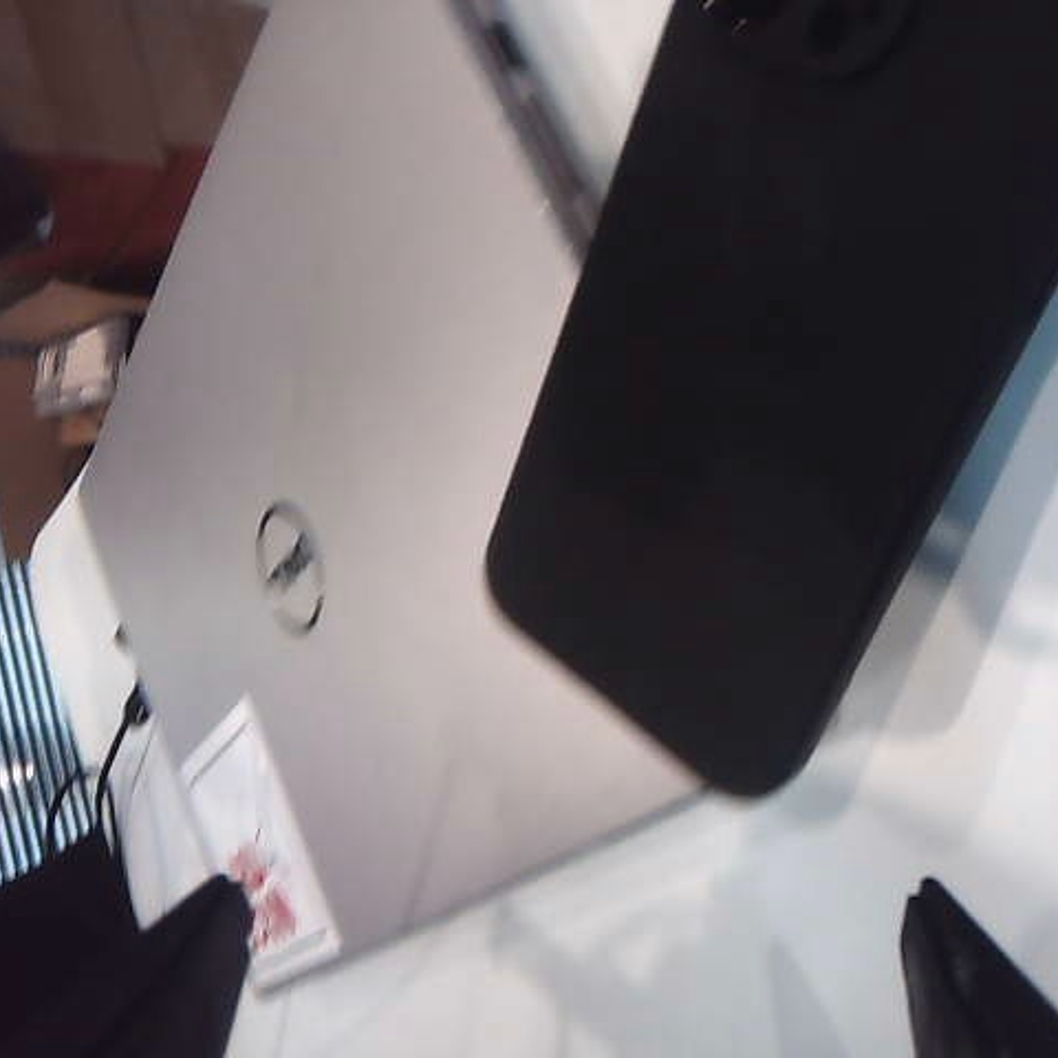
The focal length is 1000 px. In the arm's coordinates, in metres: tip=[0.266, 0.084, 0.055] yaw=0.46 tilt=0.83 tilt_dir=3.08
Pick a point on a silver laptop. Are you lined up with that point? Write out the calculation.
Silver laptop: pixel (305, 457)
Spot straight below the gripper: (1052, 680)
Gap right in the picture ≈ -0.217 m
Gap up in the picture ≈ 0.021 m
Picture right, in the arm's axes = (cos(yaw), sin(yaw)) = (cos(0.46), sin(0.46)) = (0.896, 0.444)
Picture up, in the arm's axes = (-sin(yaw), cos(yaw)) = (-0.444, 0.896)
Move = gap right · picture right + gap up · picture up = -0.217 · (0.896, 0.444) + 0.021 · (-0.444, 0.896) = (-0.204, -0.078) m
Target = tip + move = (0.266, 0.084) + (-0.204, -0.078) = (0.062, 0.006) m
Length of the move = √((-0.204)² + (-0.078)²) = 0.218 m
Lined up (within 0.02 m)? 0.218 ≥ 0.02, so no
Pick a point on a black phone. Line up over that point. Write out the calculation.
Black phone: pixel (860, 186)
Spot straight below the gripper: (1052, 680)
Gap right in the picture ≈ -0.030 m
Gap up in the picture ≈ 0.079 m
Picture right, in the arm's axes = (cos(yaw), sin(yaw)) = (cos(0.46), sin(0.46)) = (0.896, 0.444)
Picture up, in the arm's axes = (-sin(yaw), cos(yaw)) = (-0.444, 0.896)
Move = gap right · picture right + gap up · picture up = -0.030 · (0.896, 0.444) + 0.079 · (-0.444, 0.896) = (-0.062, 0.057) m
Target = tip + move = (0.266, 0.084) + (-0.062, 0.057) = (0.204, 0.141) m
Length of the move = √((-0.062)² + 0.057²) = 0.084 m
Lined up to begin with (within 0.02 m)? 0.084 ≥ 0.02, so no
